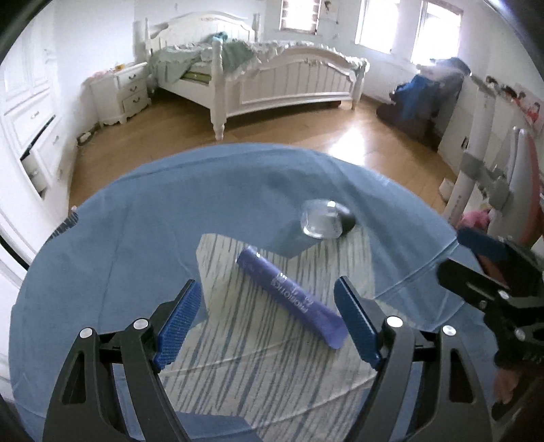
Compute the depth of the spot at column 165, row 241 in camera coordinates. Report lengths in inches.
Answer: 6.2 inches
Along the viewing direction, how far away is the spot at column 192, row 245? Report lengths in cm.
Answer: 15.9 centimetres
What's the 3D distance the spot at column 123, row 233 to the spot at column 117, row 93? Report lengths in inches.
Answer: 87.3 inches
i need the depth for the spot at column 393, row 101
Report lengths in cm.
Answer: 183.4 centimetres
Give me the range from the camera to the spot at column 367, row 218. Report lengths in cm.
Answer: 19.0 centimetres
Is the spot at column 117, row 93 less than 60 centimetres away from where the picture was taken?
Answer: no
